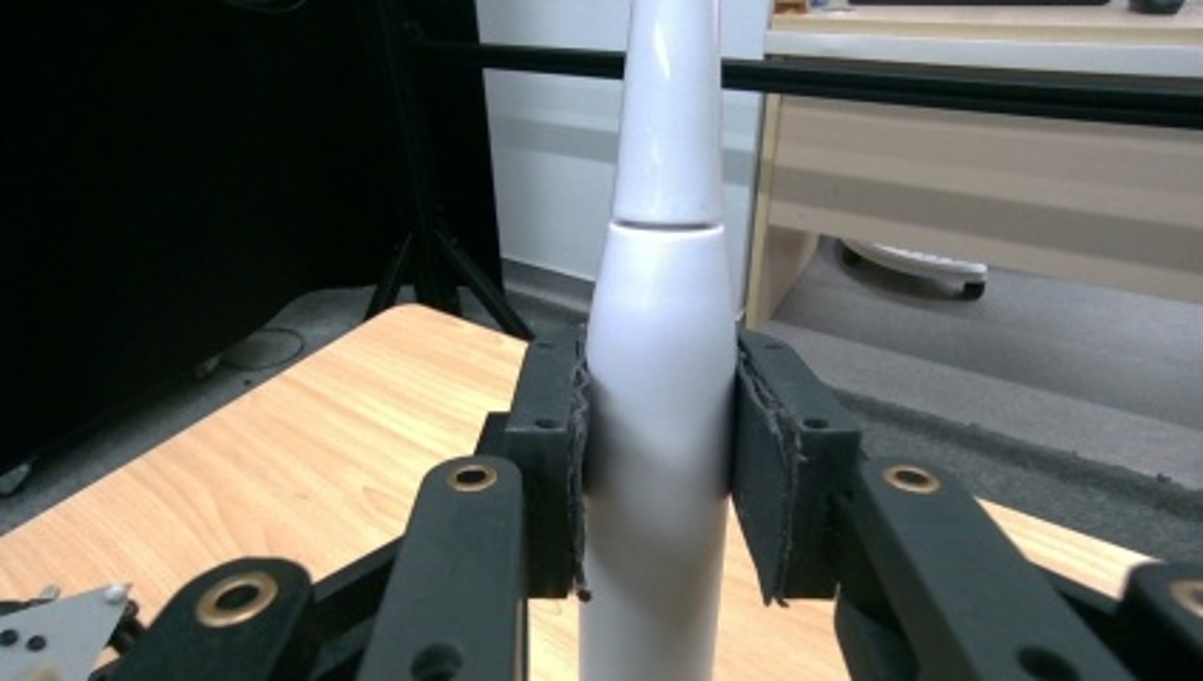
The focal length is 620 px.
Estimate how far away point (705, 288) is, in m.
0.086
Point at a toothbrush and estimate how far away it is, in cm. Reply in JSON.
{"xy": [659, 341], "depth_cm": 8.6}
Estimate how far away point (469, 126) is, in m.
1.282
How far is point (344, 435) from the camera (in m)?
0.433
